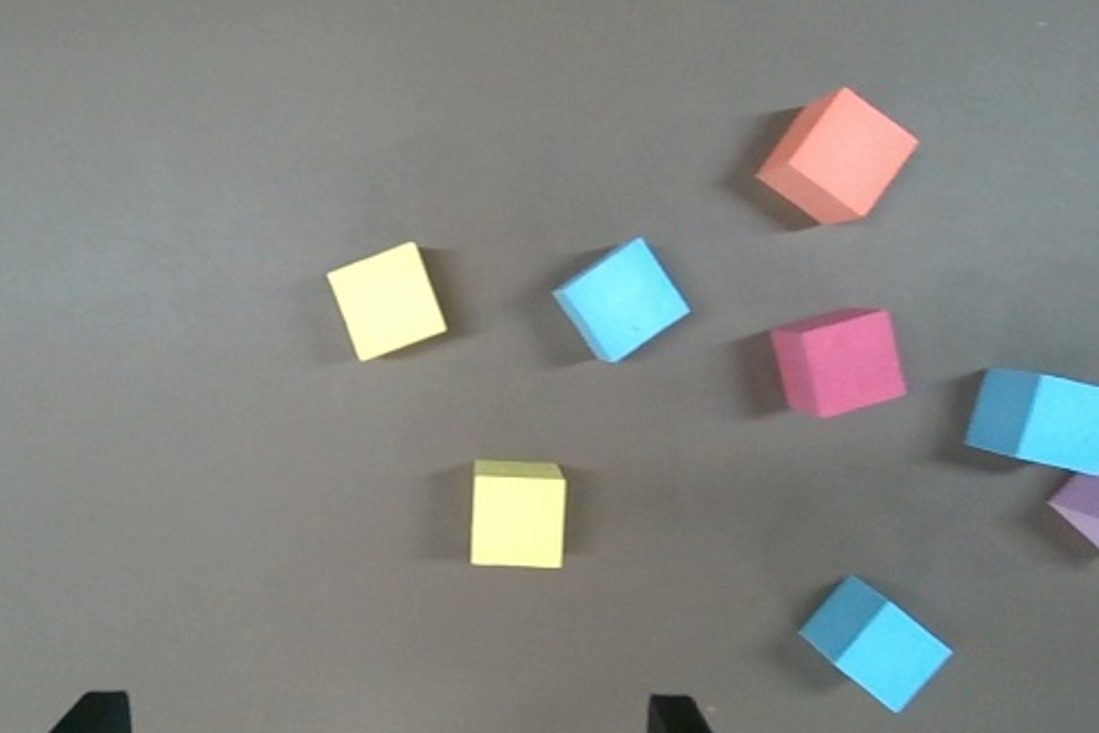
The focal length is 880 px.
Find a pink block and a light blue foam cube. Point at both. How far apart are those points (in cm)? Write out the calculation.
Pink block: at (840, 365), depth ~ 58.5 cm
Light blue foam cube: at (880, 648), depth ~ 60.4 cm
Difference across the image ~ 19.8 cm
Depth difference = 60.4 - 58.5 = 1.9 cm
Distance = sqrt(difference across the image**2 + depth difference**2) = sqrt(19.8**2 + 1.9**2) = 19.9 cm
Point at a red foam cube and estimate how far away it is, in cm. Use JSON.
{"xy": [840, 154], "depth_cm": 56.7}
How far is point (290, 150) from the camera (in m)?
0.627
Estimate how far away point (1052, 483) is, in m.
0.655
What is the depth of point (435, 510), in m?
0.659
